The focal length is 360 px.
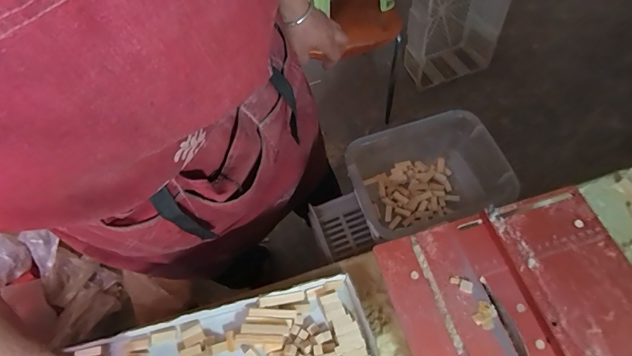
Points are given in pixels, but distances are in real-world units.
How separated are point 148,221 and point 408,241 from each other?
0.898 feet

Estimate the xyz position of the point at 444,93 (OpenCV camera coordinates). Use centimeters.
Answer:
(53.1, -34.7, 150.1)

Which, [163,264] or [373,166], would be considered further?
[373,166]

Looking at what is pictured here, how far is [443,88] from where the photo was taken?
1518 mm

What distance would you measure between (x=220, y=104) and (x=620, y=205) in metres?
0.586

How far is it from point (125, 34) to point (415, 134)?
0.535 metres

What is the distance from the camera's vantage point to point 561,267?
0.376 metres

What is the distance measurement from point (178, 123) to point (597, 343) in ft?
1.348

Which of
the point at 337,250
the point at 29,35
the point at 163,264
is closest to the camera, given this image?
the point at 29,35

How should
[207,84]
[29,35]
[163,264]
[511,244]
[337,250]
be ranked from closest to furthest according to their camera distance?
1. [29,35]
2. [207,84]
3. [511,244]
4. [163,264]
5. [337,250]

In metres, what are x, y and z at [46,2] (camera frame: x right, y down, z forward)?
(-0.117, -0.076, 0.158)

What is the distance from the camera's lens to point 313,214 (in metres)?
0.685

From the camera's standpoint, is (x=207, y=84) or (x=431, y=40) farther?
(x=431, y=40)

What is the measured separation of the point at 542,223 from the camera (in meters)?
0.389

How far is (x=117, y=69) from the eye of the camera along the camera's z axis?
19.6 centimetres

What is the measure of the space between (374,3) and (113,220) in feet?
3.460

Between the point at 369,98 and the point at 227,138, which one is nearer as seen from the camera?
the point at 227,138

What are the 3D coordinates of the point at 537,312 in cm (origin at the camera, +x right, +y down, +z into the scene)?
(21.0, 12.7, 34.5)

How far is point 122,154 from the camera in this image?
0.213 m

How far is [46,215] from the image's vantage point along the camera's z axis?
0.707ft

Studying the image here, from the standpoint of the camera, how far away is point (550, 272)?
375 millimetres

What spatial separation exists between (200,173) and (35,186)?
0.193m

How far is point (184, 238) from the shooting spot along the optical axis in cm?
45.3
